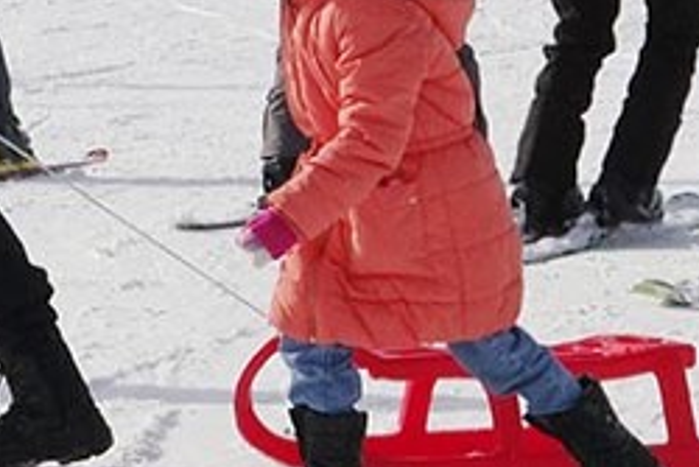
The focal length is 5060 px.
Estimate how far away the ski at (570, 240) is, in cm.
1294.5
